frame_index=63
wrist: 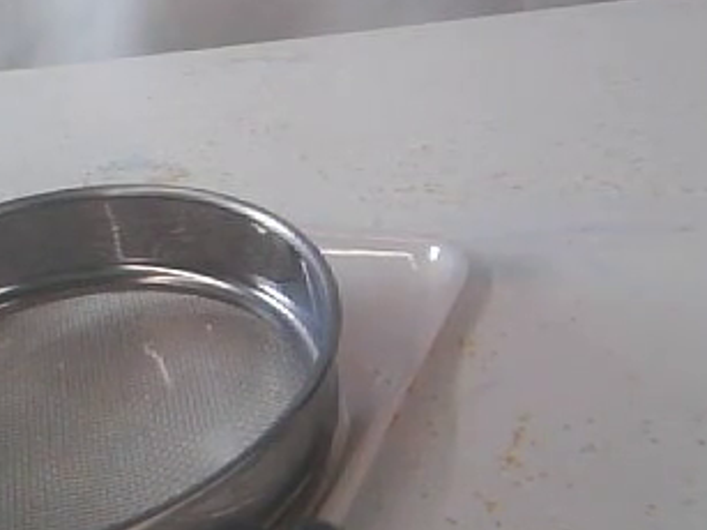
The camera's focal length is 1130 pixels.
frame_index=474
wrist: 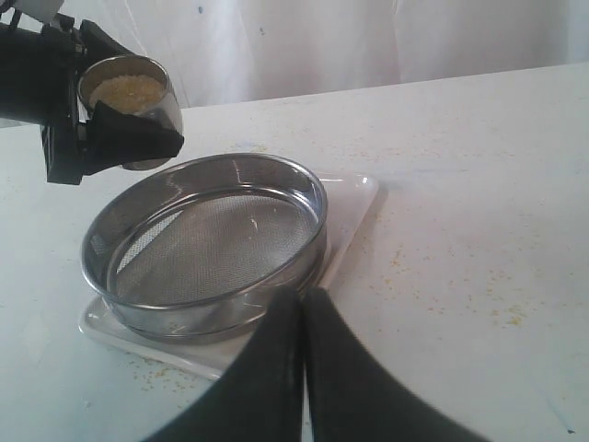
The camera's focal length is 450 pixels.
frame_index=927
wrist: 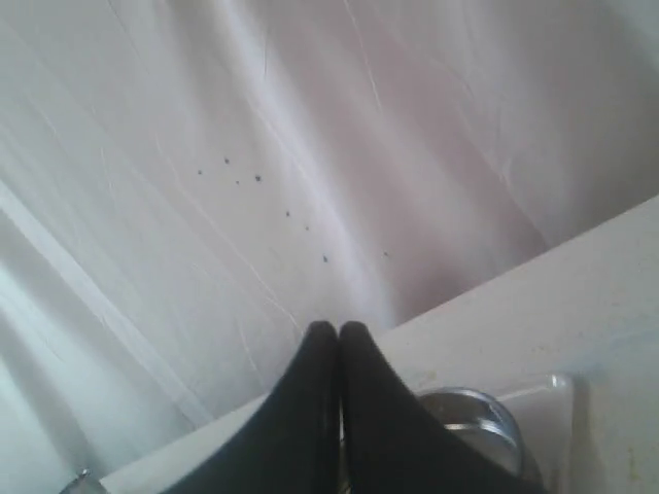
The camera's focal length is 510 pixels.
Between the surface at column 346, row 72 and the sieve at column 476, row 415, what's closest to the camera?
the sieve at column 476, row 415
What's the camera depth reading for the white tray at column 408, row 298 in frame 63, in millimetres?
460 mm
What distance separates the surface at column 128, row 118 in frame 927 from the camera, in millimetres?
895 mm
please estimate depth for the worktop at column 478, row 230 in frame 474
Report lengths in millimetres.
386 mm
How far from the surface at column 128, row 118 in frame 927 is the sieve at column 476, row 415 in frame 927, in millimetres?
747 mm
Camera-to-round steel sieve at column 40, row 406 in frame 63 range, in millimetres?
427 mm
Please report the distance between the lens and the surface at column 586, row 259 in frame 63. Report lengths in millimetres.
470 mm
